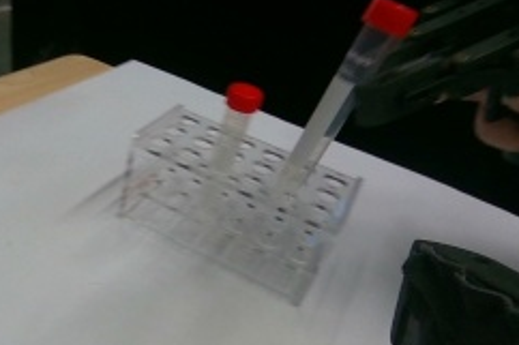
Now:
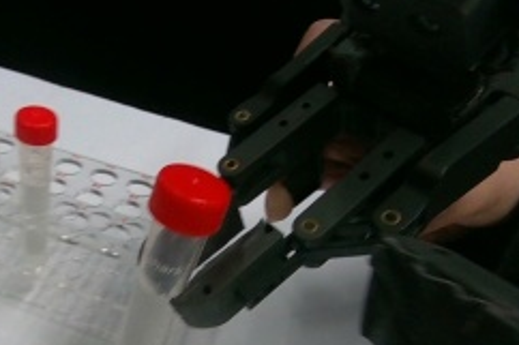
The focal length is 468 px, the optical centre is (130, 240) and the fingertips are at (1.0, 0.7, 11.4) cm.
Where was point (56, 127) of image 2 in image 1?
[260, 100]
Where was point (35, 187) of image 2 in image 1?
[227, 148]
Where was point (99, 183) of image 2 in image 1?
[270, 160]
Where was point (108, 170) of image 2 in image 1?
[276, 152]
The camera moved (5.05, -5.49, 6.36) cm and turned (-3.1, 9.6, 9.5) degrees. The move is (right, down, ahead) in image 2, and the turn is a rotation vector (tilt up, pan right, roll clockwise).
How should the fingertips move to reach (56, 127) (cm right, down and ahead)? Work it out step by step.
Match in image 1: (260, 100)
Lens distortion: small
With the camera's turn undone = (260, 100) rotated by (3.1, -9.6, -9.5) degrees = (154, 63)
Shift in x = 154 - 56 = 98 px
Pixels from centre = 154 - 130 = 24 px
Depth = (focal length × move right - pixels from centre × move ahead) / shift = (468 × 5.05 - 24 × 6.36) / 98 = (2363.4 - 152.64) / 98 = 2210.76 / 98 = 22.6 cm
Right of the camera = (x - centre x) × depth / focal length = (56 - 130) × 22.6 / 468 = -3.6 cm
Down from the camera = (y - centre y) × depth / focal length = (127 - 240) × 22.6 / 468 = -5.5 cm
Offset = (right, down, depth) - fingertips = (-3.6, -5.5, 22.6) - (1.0, 0.7, 11.4) = (-4.6, -6.2, 11.2) cm
Is that point where the fingertips would close? no
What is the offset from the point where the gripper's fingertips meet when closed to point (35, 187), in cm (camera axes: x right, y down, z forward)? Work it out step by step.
Match in image 1: (227, 148)
Lens distortion: small
With the camera's turn undone = (227, 148) rotated by (3.1, -9.6, -9.5) degrees = (130, 115)
Shift in x = 130 - 35 = 95 px
Pixels from centre = 130 - 130 = 0 px
Depth = (focal length × move right - pixels from centre × move ahead) / shift = (468 × 5.05 - 0 × 6.36) / 95 = (2363.4 - 0) / 95 = 2363.4 / 95 = 24.9 cm
Right of the camera = (x - centre x) × depth / focal length = (35 - 130) × 24.9 / 468 = -5.1 cm
Down from the camera = (y - centre y) × depth / focal length = (187 - 240) × 24.9 / 468 = -2.8 cm
Offset = (right, down, depth) - fingertips = (-5.1, -2.8, 24.9) - (1.0, 0.7, 11.4) = (-6.1, -3.5, 13.5) cm
Is that point where the fingertips would close? no
